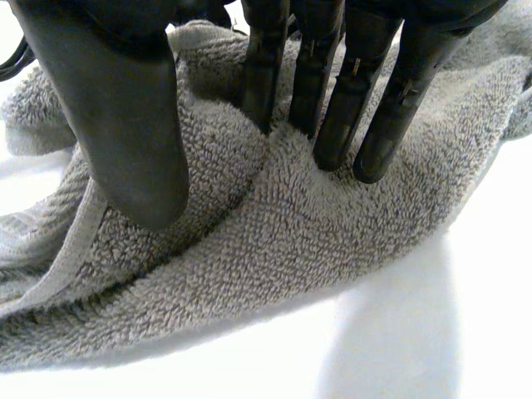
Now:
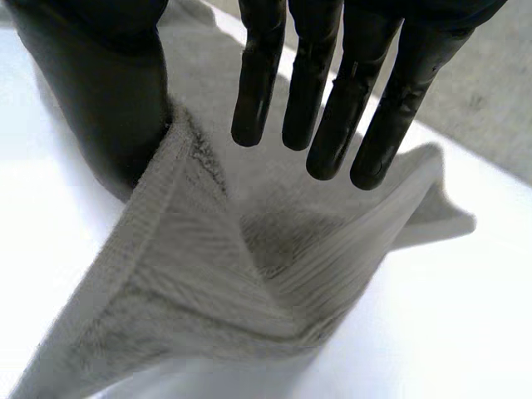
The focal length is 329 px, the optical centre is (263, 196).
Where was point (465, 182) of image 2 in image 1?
out of view
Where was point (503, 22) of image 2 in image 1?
out of view
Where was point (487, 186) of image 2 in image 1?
out of view
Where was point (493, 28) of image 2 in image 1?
out of view
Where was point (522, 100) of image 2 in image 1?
out of view
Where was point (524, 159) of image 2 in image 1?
out of view
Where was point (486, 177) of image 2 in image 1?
out of view
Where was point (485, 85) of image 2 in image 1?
out of view
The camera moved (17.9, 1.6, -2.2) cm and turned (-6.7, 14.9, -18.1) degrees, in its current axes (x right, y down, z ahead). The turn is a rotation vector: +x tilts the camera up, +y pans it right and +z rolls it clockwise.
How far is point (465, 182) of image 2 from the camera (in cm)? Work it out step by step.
Match in image 1: out of view, so can't triangulate
Estimated depth: about 45.5 cm
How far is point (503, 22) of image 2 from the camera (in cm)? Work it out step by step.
Match in image 1: out of view, so can't triangulate
Estimated depth: about 48.7 cm
